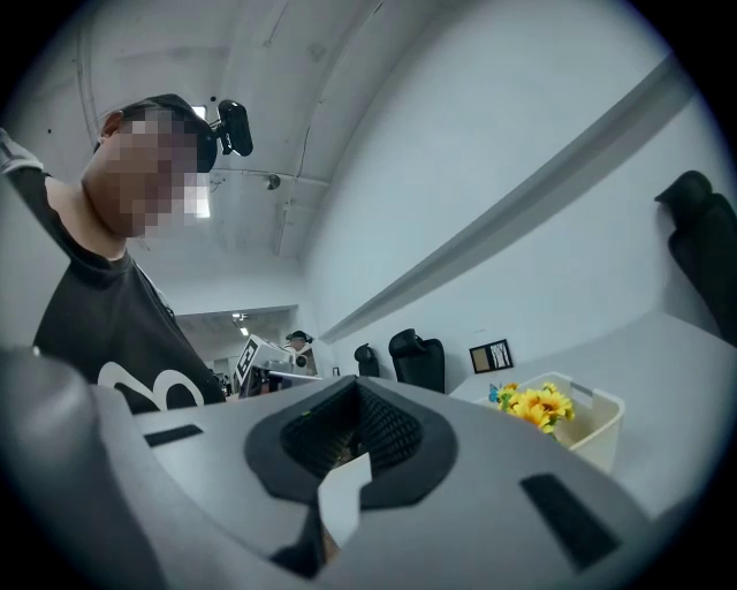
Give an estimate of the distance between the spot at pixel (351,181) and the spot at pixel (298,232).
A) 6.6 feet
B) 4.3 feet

B

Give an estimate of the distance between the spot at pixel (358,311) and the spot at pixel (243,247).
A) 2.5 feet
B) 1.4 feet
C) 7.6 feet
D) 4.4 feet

C

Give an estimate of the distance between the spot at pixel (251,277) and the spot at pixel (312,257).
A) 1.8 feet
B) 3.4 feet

B

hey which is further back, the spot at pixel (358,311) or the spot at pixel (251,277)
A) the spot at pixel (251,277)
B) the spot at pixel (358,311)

A

